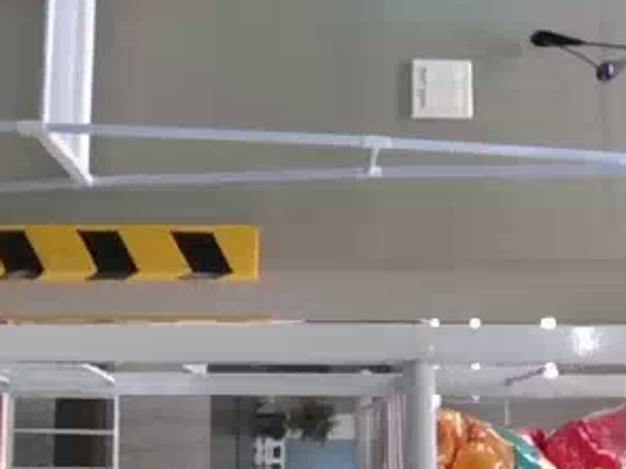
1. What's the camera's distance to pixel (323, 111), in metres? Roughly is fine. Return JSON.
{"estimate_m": 1.8}
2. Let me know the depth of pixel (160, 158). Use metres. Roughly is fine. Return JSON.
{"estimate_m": 1.7}
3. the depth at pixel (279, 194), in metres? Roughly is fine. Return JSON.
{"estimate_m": 1.7}
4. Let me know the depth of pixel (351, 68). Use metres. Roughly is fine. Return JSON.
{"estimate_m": 1.8}
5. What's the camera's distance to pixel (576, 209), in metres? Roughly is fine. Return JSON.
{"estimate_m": 1.7}
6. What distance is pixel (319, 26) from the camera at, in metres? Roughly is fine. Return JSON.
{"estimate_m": 1.8}
